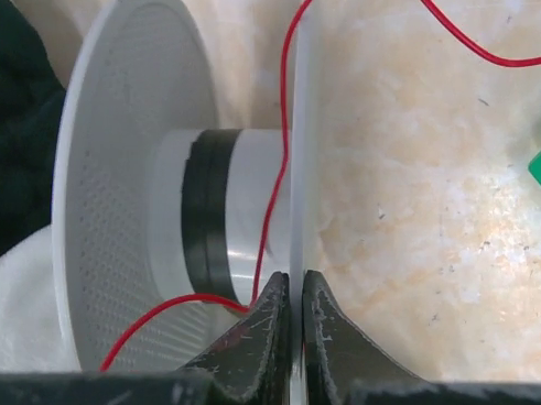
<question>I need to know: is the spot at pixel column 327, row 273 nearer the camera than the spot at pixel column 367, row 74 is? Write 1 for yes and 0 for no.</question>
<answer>0</answer>
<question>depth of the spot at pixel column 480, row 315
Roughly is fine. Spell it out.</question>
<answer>Twenty-nine centimetres.</answer>
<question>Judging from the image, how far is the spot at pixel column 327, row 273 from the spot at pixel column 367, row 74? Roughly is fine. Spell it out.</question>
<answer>Fourteen centimetres.</answer>
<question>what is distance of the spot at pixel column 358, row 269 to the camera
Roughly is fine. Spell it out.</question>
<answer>Thirty-three centimetres.</answer>
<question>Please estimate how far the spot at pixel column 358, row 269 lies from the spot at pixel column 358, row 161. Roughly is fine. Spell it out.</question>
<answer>Eight centimetres.</answer>
